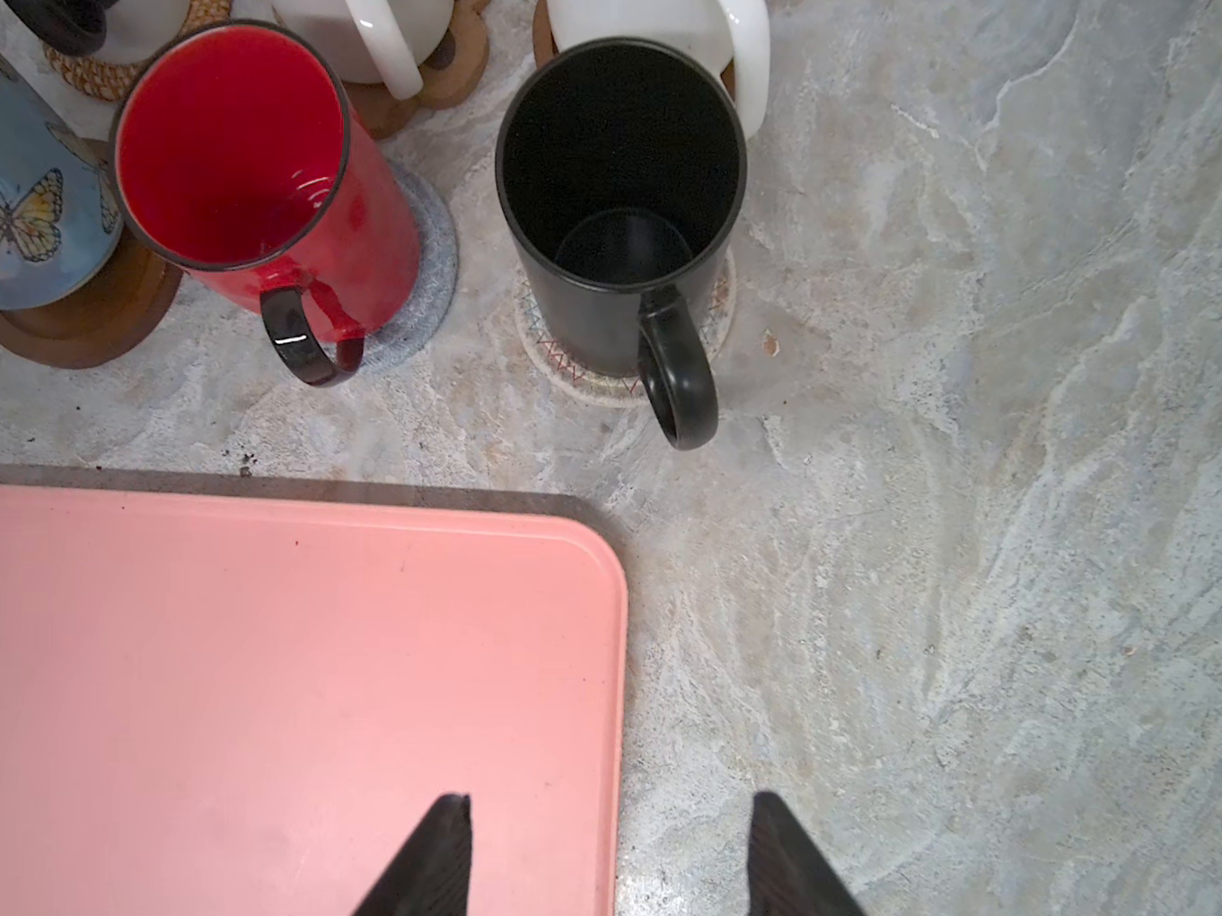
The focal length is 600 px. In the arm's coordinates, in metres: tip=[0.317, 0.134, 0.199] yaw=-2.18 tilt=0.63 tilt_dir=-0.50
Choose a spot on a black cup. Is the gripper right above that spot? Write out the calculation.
Black cup: pixel (622, 142)
Spot straight below the gripper: (620, 672)
Error right in the picture ≈ 0.004 m
Error up in the picture ≈ 0.199 m
Picture right, in the arm's axes = (cos(yaw), sin(yaw)) = (cos(-2.18), sin(-2.18)) = (-0.572, -0.820)
Picture up, in the arm's axes = (-sin(yaw), cos(yaw)) = (0.820, -0.572)
Move = error right * picture right + error up * picture up = 0.004 * (-0.572, -0.820) + 0.199 * (0.820, -0.572) = (0.161, -0.117) m
Goal = tip + move = (0.317, 0.134) + (0.161, -0.117) = (0.478, 0.017) m
Length of the move = sqrt(0.161^2 + (-0.117)^2) = 0.199 m
Lined up (within 0.02 m)? 0.199 >= 0.02, so no
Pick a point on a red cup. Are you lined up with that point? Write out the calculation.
Red cup: pixel (258, 190)
Spot straight below the gripper: (620, 672)
Error right in the picture ≈ -0.165 m
Error up in the picture ≈ 0.205 m
Picture right, in the arm's axes = (cos(yaw), sin(yaw)) = (cos(-2.18), sin(-2.18)) = (-0.572, -0.820)
Picture up, in the arm's axes = (-sin(yaw), cos(yaw)) = (0.820, -0.572)
Move = error right * picture right + error up * picture up = -0.165 * (-0.572, -0.820) + 0.205 * (0.820, -0.572) = (0.262, 0.018) m
Goal = tip + move = (0.317, 0.134) + (0.262, 0.018) = (0.579, 0.152) m
Length of the move = sqrt(0.262^2 + 0.018^2) = 0.263 m
Lined up (within 0.02 m)? 0.263 >= 0.02, so no
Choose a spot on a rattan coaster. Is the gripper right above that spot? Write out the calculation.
Rattan coaster: pixel (101, 78)
Spot straight below the gripper: (620, 672)
Error right in the picture ≈ -0.272 m
Error up in the picture ≈ 0.286 m
Picture right, in the arm's axes = (cos(yaw), sin(yaw)) = (cos(-2.18), sin(-2.18)) = (-0.572, -0.820)
Picture up, in the arm's axes = (-sin(yaw), cos(yaw)) = (0.820, -0.572)
Move = error right * picture right + error up * picture up = -0.272 * (-0.572, -0.820) + 0.286 * (0.820, -0.572) = (0.390, 0.059) m
Goal = tip + move = (0.317, 0.134) + (0.390, 0.059) = (0.707, 0.193) m
Length of the move = sqrt(0.390^2 + 0.059^2) = 0.394 m
Lined up (within 0.02 m)? 0.394 >= 0.02, so no
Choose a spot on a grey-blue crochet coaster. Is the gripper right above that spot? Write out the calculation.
Grey-blue crochet coaster: pixel (407, 333)
Spot straight below the gripper: (620, 672)
Error right in the picture ≈ -0.102 m
Error up in the picture ≈ 0.148 m
Picture right, in the arm's axes = (cos(yaw), sin(yaw)) = (cos(-2.18), sin(-2.18)) = (-0.572, -0.820)
Picture up, in the arm's axes = (-sin(yaw), cos(yaw)) = (0.820, -0.572)
Move = error right * picture right + error up * picture up = -0.102 * (-0.572, -0.820) + 0.148 * (0.820, -0.572) = (0.180, -0.001) m
Goal = tip + move = (0.317, 0.134) + (0.180, -0.001) = (0.497, 0.133) m
Length of the move = sqrt(0.180^2 + (-0.001)^2) = 0.180 m
Lined up (within 0.02 m)? 0.180 >= 0.02, so no
